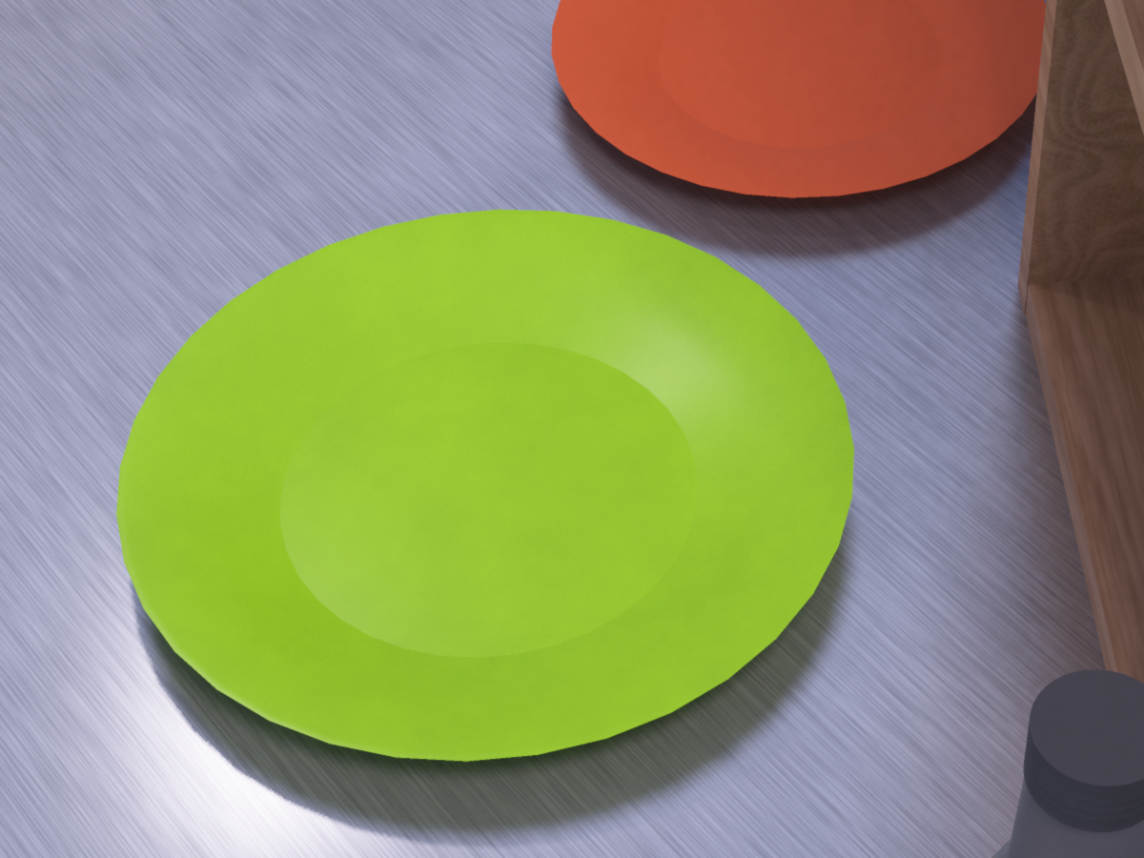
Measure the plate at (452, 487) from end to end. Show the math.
Physical size ≈ 25.5 cm
Opposite edges: (117, 518), (853, 451)
Size in pixels = √((853 - 117)² + (518 - 451)²) = 739 px
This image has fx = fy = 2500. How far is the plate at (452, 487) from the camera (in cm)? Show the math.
Distance from the camera = focal length · physical size / size in pixels = 2500 · 25.5 / 739 = 86.3 cm
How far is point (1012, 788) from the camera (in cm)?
78.9
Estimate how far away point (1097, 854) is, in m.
0.53
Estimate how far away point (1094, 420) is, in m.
0.87
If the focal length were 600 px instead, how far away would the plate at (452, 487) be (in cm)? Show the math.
Distance from the camera = focal length · physical size / size in pixels = 600 · 25.5 / 739 = 20.7 cm
